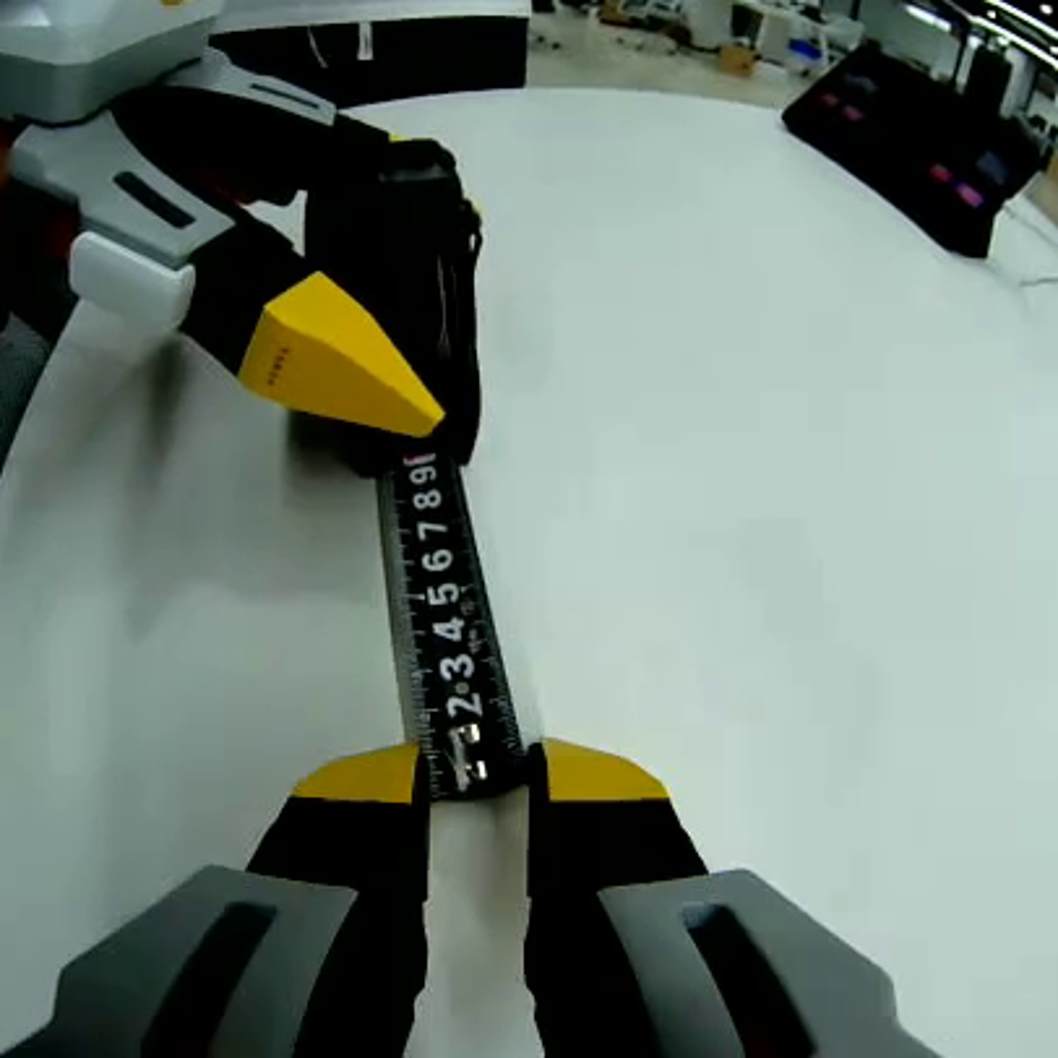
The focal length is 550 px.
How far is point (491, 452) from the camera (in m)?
0.18
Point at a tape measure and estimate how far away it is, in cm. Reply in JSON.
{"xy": [449, 660], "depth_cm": 11.9}
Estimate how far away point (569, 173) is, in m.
0.31
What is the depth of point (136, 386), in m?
0.22
